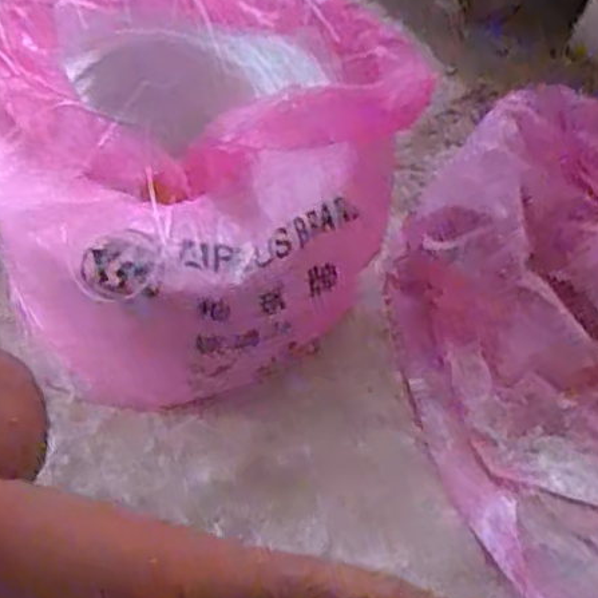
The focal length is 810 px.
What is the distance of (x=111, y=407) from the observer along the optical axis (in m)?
0.83

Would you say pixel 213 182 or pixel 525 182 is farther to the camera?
pixel 525 182

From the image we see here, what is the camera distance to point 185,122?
66.6 centimetres

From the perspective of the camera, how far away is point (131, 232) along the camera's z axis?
2.005 ft

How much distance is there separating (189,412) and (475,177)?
1.278 ft

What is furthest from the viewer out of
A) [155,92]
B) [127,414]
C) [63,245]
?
[127,414]

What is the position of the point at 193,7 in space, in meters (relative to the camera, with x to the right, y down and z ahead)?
(-0.085, -0.229, 0.660)

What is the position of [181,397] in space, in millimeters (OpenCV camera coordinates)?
(-123, 103, 830)

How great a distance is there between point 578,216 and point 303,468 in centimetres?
40.2

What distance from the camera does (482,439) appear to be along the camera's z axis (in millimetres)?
856

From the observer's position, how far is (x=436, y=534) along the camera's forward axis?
2.739 feet

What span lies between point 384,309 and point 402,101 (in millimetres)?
278

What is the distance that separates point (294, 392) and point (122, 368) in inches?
7.18

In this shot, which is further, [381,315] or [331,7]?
[381,315]

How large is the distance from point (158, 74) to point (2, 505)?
44.1 centimetres

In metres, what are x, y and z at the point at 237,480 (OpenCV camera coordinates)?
(-0.066, 0.195, 0.853)

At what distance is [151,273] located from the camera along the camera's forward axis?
1.988 feet

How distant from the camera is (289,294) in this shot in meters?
0.65

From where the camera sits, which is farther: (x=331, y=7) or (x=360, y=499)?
(x=360, y=499)

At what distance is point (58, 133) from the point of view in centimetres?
62.1

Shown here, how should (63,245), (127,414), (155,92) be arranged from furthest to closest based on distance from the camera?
(127,414)
(155,92)
(63,245)

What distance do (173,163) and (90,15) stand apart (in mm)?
139

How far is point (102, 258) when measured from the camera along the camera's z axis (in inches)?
23.79
